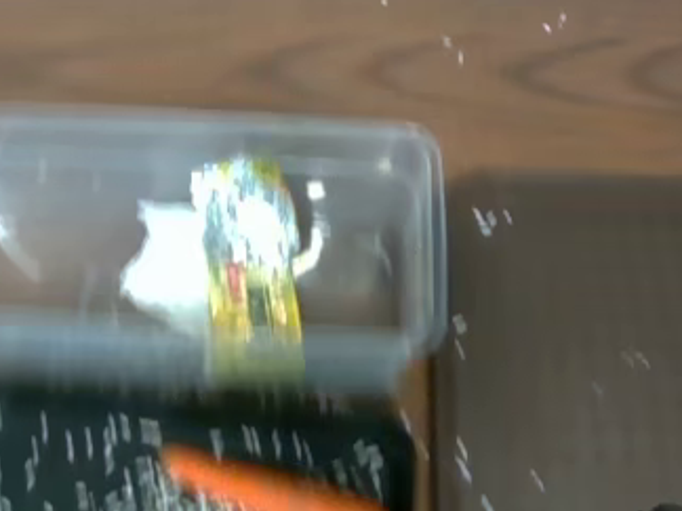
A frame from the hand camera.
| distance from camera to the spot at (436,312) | 33.2 centimetres. |
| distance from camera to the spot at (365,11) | 57.0 centimetres. |
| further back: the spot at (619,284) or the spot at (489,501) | The spot at (619,284). |
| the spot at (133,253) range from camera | 45.1 centimetres. |
